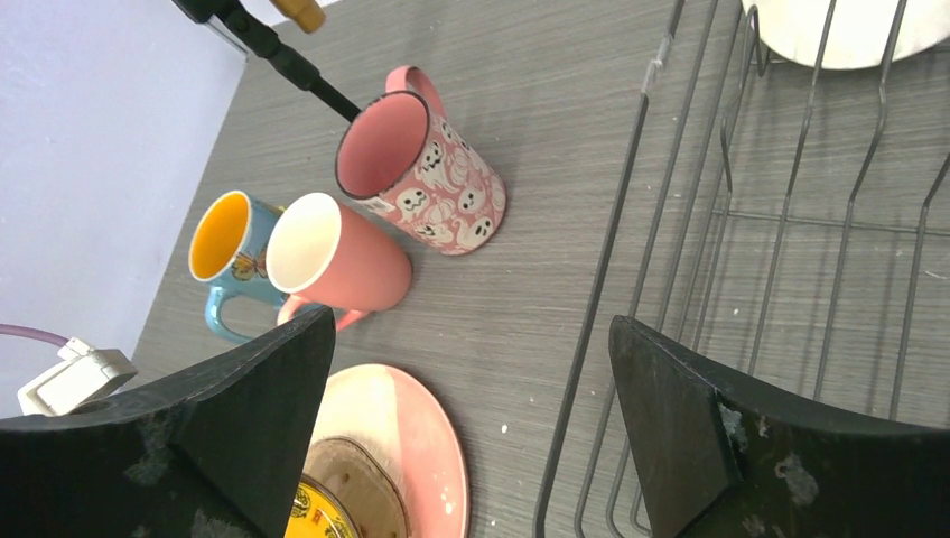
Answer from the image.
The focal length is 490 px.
Q: Relative to the photo, should the blue handle be pushed down or up so it arrives at the pink mug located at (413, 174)?
A: up
Q: Hey, can you tell whether the blue handle is left or right of the gripper in this picture?
A: left
Q: Does the pink mug appear to the left or to the right of the blue handle in the frame?
A: right
